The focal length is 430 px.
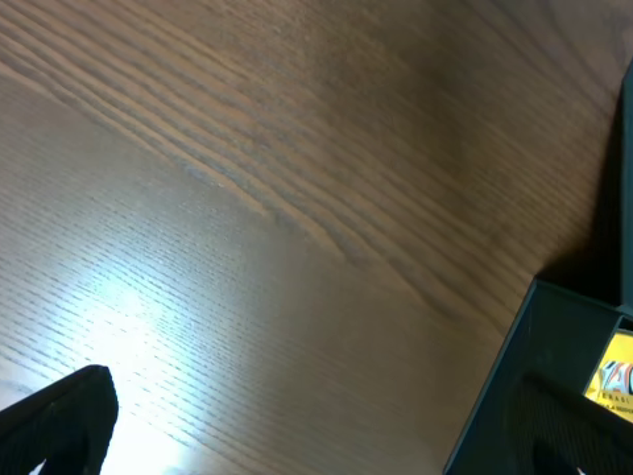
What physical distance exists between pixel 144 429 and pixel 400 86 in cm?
30.9

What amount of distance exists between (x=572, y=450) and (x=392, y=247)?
24.6cm

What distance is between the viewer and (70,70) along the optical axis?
0.267 metres

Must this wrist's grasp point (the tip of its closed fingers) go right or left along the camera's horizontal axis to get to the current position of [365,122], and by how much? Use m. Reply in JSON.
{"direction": "right", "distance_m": 0.037}

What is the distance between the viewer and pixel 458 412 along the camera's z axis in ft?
1.140

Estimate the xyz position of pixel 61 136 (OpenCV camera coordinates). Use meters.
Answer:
(-0.165, -0.065, 0.272)

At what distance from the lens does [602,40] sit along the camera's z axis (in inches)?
12.57

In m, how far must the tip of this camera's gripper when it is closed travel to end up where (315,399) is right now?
0.249

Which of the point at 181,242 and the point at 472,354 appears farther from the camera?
the point at 472,354

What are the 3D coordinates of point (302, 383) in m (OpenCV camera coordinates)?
(-0.011, 0.110, 0.323)

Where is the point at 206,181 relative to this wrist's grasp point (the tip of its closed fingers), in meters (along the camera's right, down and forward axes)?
(-0.072, -0.072, 0.195)

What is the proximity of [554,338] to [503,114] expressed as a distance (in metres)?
0.166

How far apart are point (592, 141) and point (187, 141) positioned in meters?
0.301

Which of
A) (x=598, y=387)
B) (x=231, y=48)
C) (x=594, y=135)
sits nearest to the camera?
(x=231, y=48)

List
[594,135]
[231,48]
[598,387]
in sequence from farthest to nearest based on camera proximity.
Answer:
[594,135], [598,387], [231,48]

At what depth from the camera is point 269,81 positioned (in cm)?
28.7

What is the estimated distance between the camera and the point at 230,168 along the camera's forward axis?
11.47 inches

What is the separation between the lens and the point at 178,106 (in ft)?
0.918

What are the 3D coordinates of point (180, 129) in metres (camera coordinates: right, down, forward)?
(-0.091, -0.071, 0.282)

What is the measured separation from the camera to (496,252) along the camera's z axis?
1.087ft

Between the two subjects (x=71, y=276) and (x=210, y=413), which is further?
(x=210, y=413)

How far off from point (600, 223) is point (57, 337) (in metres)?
0.415

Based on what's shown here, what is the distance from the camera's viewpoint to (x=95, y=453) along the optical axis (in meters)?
0.087

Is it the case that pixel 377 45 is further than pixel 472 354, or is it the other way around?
pixel 472 354

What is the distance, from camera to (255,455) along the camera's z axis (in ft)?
1.071

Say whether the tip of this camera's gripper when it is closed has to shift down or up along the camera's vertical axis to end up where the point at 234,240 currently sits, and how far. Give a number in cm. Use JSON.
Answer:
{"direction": "up", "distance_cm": 3.2}

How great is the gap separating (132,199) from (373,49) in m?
0.193
